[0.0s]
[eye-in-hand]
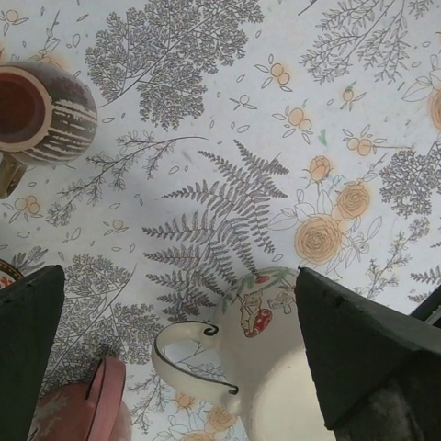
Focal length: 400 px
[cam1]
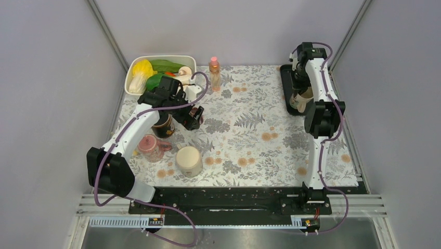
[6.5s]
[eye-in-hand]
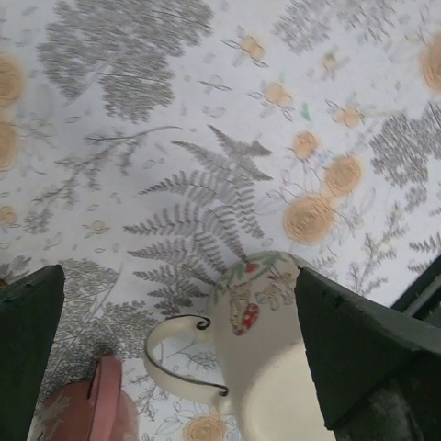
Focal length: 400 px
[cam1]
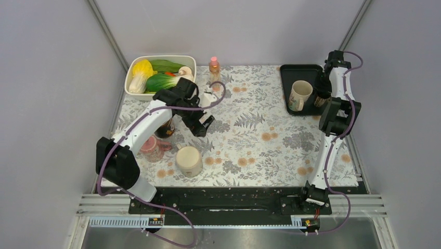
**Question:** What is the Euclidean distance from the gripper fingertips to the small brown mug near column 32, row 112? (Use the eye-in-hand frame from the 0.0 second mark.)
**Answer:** 0.115 meters

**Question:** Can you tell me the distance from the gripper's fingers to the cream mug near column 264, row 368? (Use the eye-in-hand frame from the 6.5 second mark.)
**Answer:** 0.095 meters

